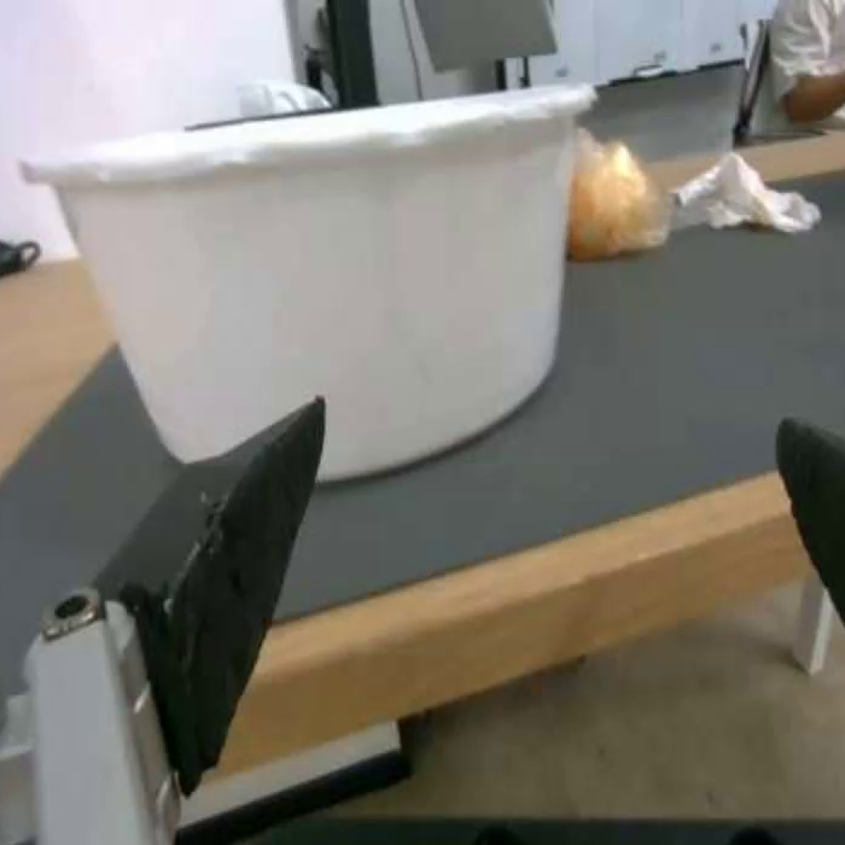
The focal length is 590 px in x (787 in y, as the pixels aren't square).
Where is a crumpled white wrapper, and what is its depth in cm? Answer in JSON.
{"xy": [746, 196], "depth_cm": 46.8}
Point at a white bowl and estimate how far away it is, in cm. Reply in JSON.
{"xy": [321, 277], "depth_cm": 18.4}
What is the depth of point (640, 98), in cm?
296.7
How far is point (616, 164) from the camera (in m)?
0.418
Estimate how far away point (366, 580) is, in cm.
18.6
